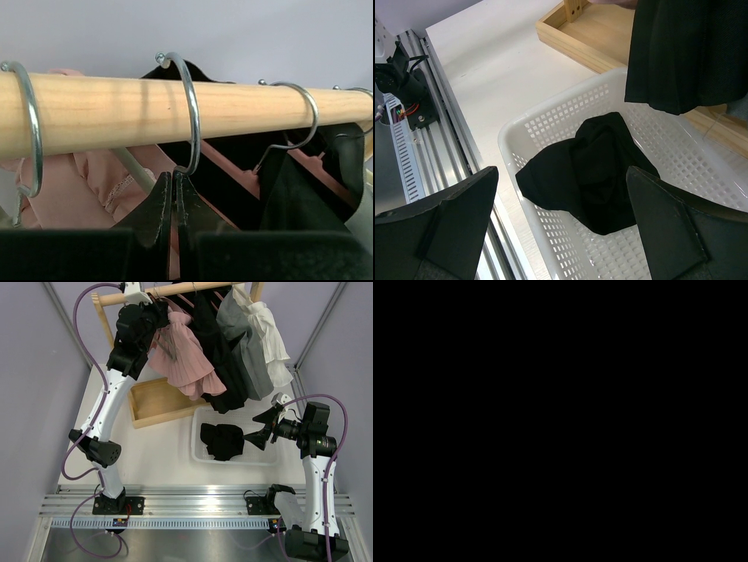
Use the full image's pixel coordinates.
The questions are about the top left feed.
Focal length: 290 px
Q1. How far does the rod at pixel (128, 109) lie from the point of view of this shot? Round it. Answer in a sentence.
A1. The rod at pixel (128, 109) is at a depth of 10 centimetres.

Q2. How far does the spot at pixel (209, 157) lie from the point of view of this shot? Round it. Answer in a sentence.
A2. The spot at pixel (209, 157) is at a depth of 24 centimetres.

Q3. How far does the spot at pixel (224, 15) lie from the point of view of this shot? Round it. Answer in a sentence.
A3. The spot at pixel (224, 15) is at a depth of 40 centimetres.

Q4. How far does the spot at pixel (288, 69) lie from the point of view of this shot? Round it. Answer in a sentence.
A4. The spot at pixel (288, 69) is at a depth of 48 centimetres.

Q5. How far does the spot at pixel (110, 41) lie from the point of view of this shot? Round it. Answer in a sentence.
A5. The spot at pixel (110, 41) is at a depth of 37 centimetres.

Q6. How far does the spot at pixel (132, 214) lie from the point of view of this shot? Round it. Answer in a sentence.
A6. The spot at pixel (132, 214) is at a depth of 9 centimetres.

